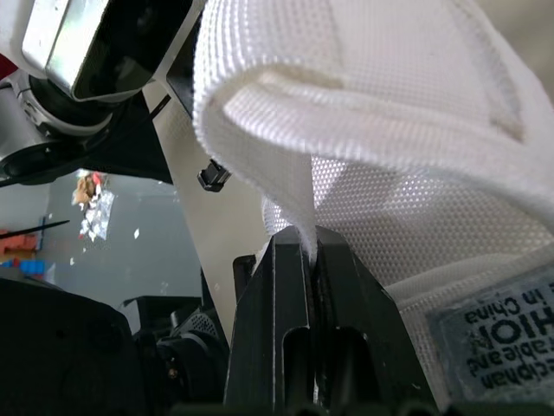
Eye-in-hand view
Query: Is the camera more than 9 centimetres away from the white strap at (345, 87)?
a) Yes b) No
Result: b
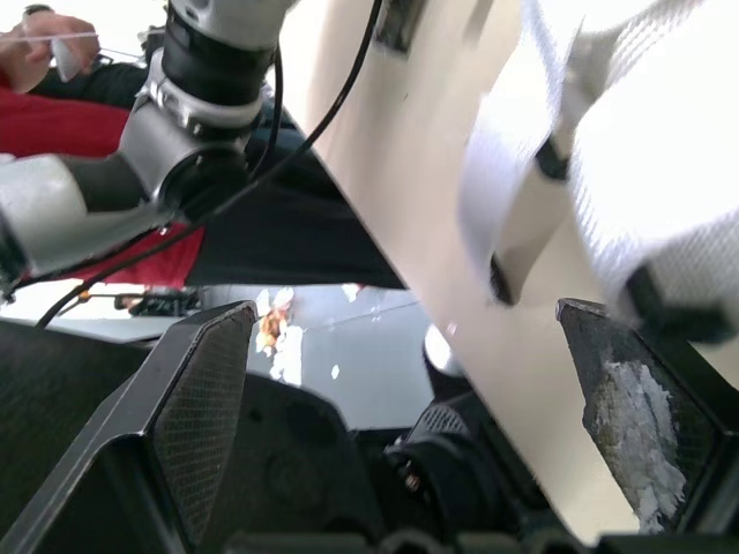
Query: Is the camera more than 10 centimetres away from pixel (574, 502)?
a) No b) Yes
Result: b
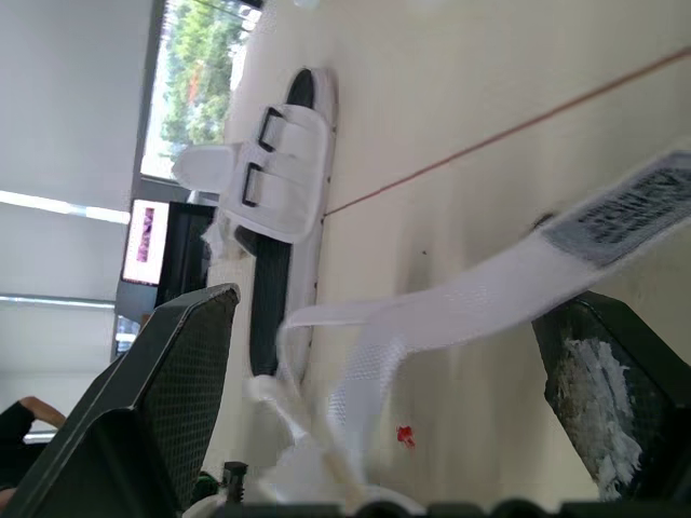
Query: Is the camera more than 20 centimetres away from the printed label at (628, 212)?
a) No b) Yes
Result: a
